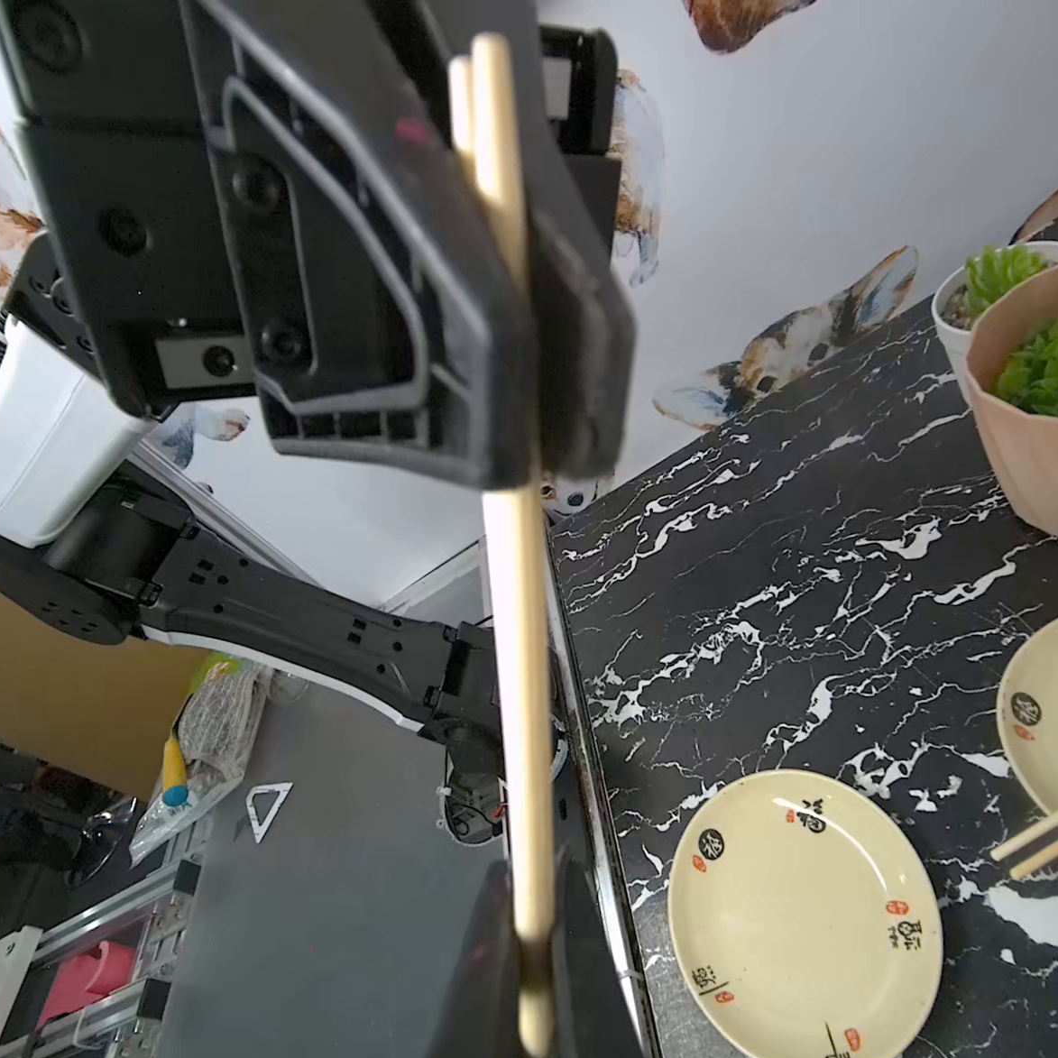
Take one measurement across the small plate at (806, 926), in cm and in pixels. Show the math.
True size ~ 14.8 cm
Edges: (689, 983), (922, 867)
Apparent size = sqrt((922 - 689)**2 + (983 - 867)**2) = 260 px
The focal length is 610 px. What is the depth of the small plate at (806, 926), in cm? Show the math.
Depth = focal length * true size / apparent size = 610 * 14.8 / 260 = 34.7 cm
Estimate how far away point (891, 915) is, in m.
0.336
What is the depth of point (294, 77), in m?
0.065
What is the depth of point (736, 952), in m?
0.366
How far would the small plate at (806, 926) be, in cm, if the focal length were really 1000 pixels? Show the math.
Depth = focal length * true size / apparent size = 1000 * 14.8 / 260 = 56.9 cm
